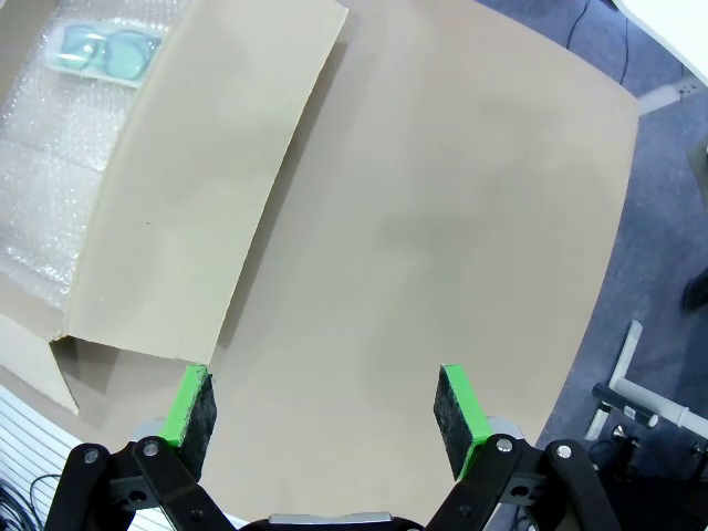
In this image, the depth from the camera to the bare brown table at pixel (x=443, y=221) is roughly 0.348 meters.
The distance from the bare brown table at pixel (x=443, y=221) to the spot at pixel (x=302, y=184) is 0.128 meters.
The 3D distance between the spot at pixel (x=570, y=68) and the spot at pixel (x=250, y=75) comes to 0.330 meters.
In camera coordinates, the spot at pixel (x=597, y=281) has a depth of 0.358 meters.
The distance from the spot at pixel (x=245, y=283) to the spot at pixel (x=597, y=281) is 0.347 meters.
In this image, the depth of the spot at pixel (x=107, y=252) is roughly 0.249 meters.
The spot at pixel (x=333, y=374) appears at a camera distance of 0.350 meters.
